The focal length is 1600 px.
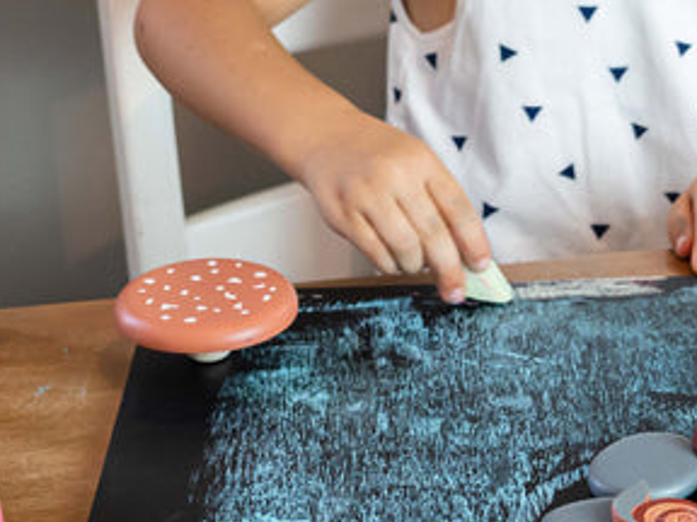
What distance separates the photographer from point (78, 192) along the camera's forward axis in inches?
56.5

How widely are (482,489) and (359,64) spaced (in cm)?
81

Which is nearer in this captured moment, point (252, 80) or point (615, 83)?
point (252, 80)

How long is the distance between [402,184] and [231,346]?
0.13m

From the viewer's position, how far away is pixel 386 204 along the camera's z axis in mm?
816

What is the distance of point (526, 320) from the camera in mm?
788

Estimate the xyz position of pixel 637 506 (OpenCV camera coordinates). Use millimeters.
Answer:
(109, 93, 603)

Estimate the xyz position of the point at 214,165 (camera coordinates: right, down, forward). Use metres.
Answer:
(-0.12, -0.08, 1.43)

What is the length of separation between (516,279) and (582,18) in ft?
1.21

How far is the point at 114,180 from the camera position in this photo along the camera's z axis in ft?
4.70

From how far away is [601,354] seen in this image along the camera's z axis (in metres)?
0.75

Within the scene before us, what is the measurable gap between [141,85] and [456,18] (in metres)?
0.23

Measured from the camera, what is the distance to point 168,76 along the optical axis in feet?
3.21

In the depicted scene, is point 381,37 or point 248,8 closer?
point 248,8

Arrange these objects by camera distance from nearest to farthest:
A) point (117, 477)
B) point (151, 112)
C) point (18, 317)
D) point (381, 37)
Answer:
point (117, 477), point (18, 317), point (151, 112), point (381, 37)

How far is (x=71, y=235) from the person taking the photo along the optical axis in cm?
145

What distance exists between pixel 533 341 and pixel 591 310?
0.04 meters

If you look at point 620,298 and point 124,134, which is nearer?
point 620,298

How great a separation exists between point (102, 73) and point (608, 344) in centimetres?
76

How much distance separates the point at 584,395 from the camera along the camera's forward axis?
72 centimetres

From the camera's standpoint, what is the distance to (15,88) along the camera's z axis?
139cm

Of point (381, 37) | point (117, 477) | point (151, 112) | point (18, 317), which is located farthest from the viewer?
point (381, 37)

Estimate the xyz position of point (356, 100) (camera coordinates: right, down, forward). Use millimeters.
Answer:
(8, -145, 1438)
